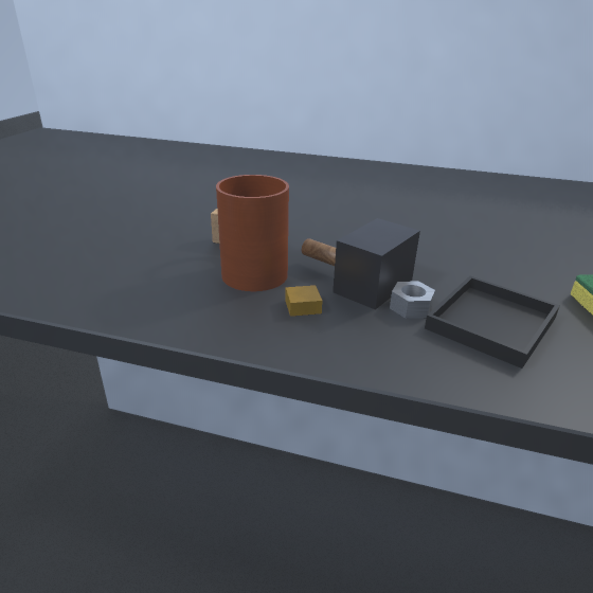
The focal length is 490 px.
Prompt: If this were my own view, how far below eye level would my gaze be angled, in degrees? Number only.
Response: 31

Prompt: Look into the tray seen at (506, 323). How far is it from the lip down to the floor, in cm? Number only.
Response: 1

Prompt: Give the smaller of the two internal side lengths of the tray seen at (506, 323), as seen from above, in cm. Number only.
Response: 8

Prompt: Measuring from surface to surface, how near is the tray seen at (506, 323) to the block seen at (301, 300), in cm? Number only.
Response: 10

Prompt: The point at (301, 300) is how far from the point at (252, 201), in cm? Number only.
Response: 11

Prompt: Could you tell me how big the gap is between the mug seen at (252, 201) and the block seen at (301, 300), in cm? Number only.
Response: 3

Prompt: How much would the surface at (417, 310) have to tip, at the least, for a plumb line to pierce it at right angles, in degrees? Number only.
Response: 90

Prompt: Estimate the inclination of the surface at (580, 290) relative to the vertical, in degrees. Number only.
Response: 1

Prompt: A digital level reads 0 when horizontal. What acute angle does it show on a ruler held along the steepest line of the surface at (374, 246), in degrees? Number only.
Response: 0

